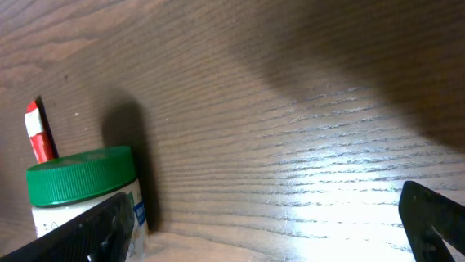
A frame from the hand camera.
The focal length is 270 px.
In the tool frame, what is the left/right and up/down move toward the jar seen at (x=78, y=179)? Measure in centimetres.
It's 11.6 cm left and 3.8 cm down in the gripper's frame.
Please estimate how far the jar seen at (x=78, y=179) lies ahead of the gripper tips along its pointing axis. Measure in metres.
About 0.063 m.
